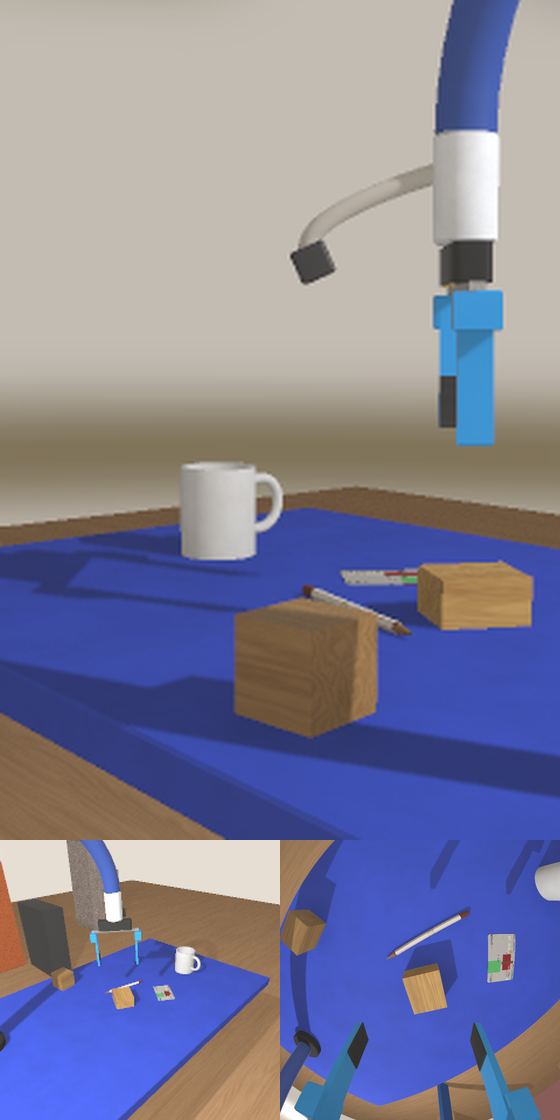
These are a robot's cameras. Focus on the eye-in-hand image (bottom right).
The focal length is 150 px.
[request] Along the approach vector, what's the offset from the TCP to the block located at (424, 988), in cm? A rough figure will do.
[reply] About 10 cm.
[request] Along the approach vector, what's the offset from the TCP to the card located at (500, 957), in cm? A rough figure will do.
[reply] About 13 cm.
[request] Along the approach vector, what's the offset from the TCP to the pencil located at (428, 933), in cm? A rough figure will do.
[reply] About 12 cm.
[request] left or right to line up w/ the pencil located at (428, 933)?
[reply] Right.
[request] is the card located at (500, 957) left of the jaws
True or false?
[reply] False.
